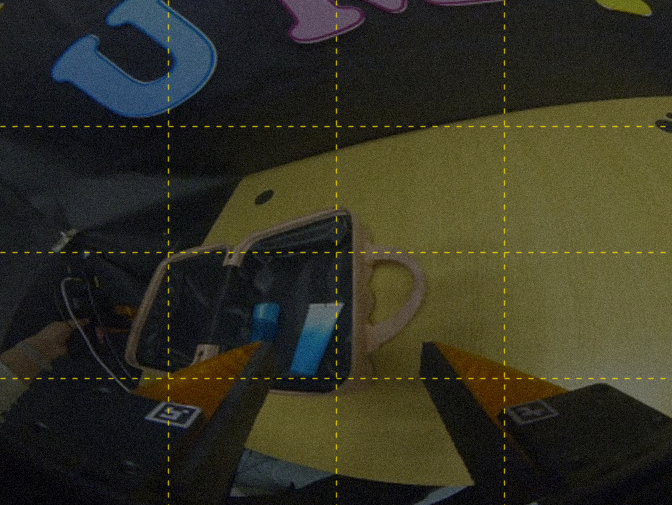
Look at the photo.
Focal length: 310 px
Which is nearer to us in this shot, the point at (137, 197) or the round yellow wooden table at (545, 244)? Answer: The round yellow wooden table at (545, 244).
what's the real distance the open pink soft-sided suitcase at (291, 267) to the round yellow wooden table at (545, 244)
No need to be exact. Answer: 37 cm.
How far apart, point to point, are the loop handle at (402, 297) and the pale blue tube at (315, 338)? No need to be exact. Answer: 12 cm.
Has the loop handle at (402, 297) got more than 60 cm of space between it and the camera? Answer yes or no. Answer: No.
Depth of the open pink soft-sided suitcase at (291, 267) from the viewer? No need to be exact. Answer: 48 cm.
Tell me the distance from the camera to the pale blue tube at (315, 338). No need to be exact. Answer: 38 cm.
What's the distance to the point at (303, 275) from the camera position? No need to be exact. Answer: 46 cm.
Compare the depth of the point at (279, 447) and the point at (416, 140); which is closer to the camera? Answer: The point at (279, 447).
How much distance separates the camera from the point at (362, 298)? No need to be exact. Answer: 35 cm.
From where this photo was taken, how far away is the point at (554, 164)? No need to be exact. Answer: 36 cm.
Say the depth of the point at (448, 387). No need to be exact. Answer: 11 cm.
